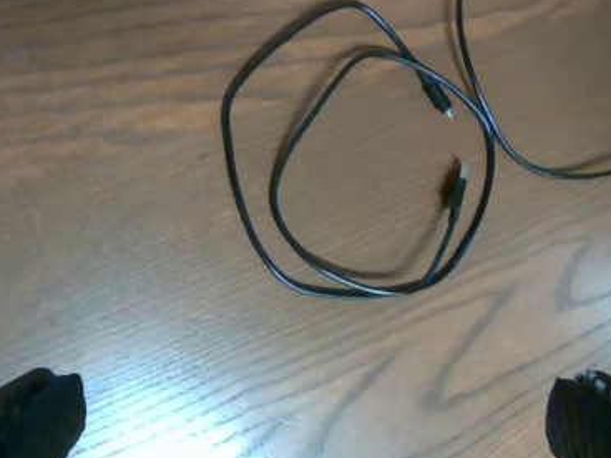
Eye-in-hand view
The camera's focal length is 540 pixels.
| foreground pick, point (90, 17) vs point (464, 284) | point (90, 17) |
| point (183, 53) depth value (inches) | 12.1 |
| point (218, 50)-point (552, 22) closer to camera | point (218, 50) |
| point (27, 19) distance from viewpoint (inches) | 10.9 |
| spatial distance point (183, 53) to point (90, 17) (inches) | 2.0 |
